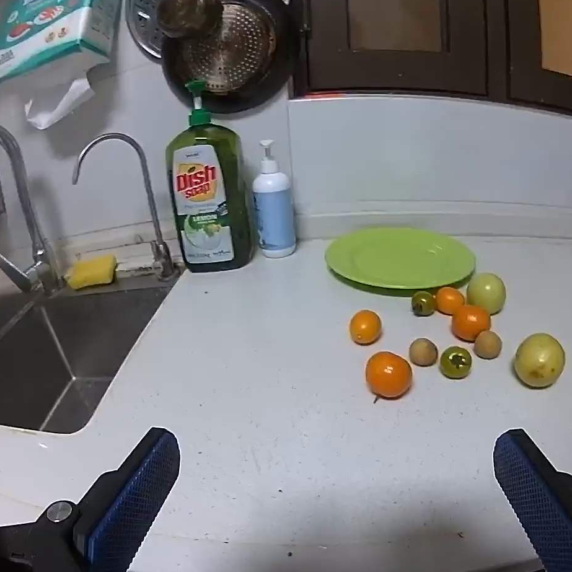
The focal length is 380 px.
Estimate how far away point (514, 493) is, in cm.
9.2
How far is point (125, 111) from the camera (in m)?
0.527
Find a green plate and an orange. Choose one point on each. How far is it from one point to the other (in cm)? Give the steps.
Green plate: at (404, 258), depth ≈ 57.0 cm
Orange: at (387, 373), depth ≈ 31.2 cm
Gap in the image plane ≈ 15.3 cm
Depth gap = 57.0 − 31.2 = 25.8 cm
Straight-line distance = √(gap in the image plane² + depth gap²) = √(15.3² + 25.8²) = 30.0 cm
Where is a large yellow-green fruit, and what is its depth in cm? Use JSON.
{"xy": [538, 362], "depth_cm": 30.5}
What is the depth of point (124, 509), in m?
0.071
